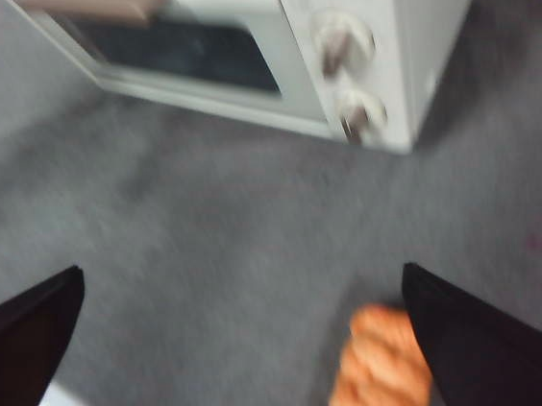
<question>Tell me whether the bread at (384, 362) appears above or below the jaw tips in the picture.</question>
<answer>below</answer>
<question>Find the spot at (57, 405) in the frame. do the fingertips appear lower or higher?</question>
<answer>higher</answer>
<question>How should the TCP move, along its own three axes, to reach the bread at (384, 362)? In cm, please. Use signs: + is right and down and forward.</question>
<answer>8.7, 13.3, 10.3</answer>
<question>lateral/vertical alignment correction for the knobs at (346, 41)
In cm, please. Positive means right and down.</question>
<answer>5.7, -5.4</answer>
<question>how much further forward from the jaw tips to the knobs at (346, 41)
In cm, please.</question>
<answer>14.8</answer>
